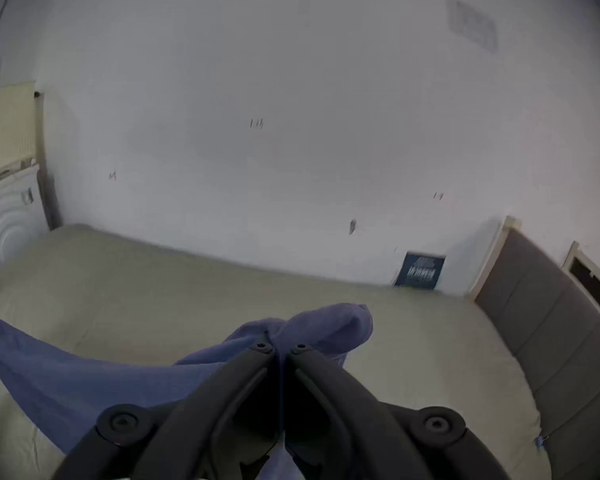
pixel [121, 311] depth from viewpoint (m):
0.467
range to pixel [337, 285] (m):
0.742
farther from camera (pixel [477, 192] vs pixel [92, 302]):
pixel [477, 192]
